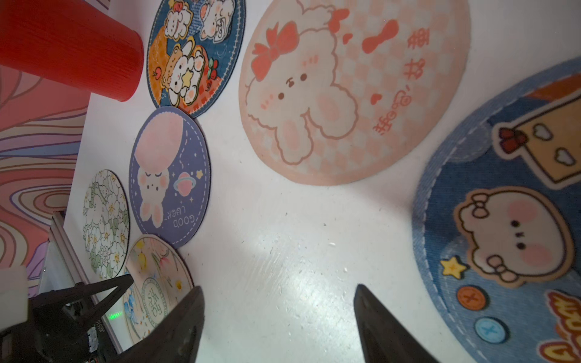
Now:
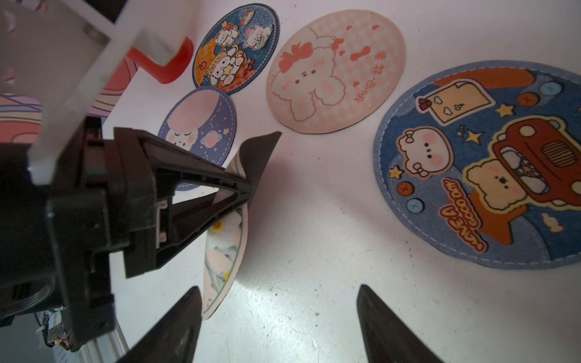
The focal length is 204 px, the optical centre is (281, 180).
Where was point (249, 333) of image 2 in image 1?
out of view
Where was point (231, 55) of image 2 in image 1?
[187, 55]
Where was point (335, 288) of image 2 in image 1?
out of view
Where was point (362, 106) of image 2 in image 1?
[389, 141]
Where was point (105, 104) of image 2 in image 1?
[72, 127]
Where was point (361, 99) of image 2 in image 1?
[387, 128]
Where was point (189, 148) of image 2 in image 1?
[163, 194]
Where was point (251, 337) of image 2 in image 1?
out of view
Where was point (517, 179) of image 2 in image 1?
out of view
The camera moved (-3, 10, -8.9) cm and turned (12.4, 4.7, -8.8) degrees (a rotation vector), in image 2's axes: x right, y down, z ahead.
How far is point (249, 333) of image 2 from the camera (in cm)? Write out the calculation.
Match in image 1: out of view, so can't triangulate
Estimated depth: about 22.1 cm
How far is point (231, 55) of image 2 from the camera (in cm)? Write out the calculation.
Match in image 1: (187, 55)
Lens distortion: small, but non-square pixels can throw off triangulation
Estimated depth: about 36.6 cm
